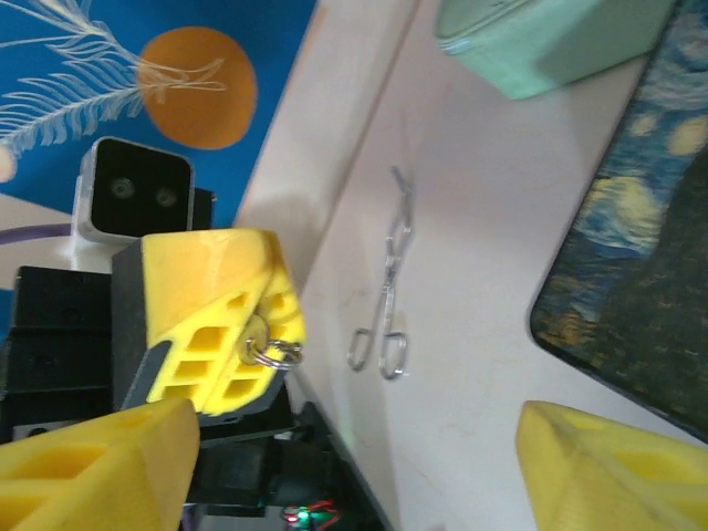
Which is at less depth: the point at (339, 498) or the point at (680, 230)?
point at (680, 230)
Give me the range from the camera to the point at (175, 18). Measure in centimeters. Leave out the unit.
57.2
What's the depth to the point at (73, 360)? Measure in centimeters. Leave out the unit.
14.6
